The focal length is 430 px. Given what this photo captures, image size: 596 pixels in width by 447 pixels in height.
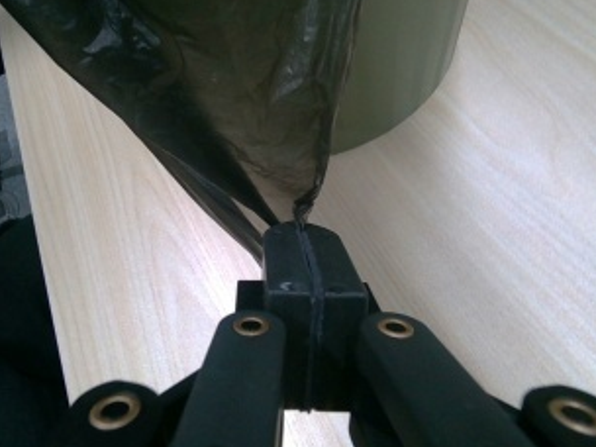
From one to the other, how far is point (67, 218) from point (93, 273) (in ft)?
0.140

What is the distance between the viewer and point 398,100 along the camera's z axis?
0.201 m

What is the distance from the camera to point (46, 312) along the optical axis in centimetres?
31.2

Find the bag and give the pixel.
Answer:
(232, 99)

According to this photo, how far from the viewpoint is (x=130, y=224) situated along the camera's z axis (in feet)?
0.726

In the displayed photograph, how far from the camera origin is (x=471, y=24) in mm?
235

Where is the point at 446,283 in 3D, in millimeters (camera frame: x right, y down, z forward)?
(59, 24, 180)

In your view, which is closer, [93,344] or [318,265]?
[318,265]

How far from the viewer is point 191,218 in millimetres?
216

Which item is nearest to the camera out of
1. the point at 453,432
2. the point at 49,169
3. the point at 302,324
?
the point at 453,432

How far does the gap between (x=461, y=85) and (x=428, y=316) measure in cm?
11.8

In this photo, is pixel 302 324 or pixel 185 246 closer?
pixel 302 324

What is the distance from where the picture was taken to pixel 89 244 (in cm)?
22.0

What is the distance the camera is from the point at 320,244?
10.5 centimetres

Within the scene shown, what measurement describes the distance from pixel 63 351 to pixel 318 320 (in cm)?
17.0

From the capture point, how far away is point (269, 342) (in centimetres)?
6.9

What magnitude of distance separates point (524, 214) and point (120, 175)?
0.669 ft

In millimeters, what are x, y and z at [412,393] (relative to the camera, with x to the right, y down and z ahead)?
(15, 23, 60)
